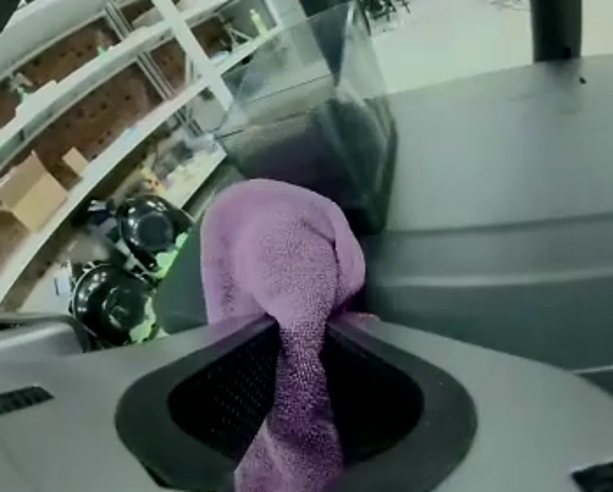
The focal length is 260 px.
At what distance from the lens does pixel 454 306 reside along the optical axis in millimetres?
108

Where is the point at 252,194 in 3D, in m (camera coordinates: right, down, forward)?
(-0.024, -0.023, 0.115)

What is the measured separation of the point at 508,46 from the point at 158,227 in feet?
7.82

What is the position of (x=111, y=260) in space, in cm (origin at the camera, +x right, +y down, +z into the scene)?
(-98.8, 11.7, 120.0)

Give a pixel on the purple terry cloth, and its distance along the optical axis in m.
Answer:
(280,257), 0.107 m

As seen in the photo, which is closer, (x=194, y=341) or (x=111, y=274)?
(x=194, y=341)

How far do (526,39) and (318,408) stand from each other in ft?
7.64

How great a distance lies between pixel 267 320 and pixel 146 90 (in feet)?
7.47

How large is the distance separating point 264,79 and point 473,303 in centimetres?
14.9

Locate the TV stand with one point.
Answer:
(594,208)

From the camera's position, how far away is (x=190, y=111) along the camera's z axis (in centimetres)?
190.0

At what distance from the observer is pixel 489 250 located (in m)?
0.11

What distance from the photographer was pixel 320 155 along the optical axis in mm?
108

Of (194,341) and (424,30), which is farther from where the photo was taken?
(424,30)

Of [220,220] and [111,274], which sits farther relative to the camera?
[111,274]

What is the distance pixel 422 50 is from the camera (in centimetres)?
164.8

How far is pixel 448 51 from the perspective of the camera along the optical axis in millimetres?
1451

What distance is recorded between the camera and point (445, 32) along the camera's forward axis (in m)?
1.69

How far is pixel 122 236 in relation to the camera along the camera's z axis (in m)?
1.10
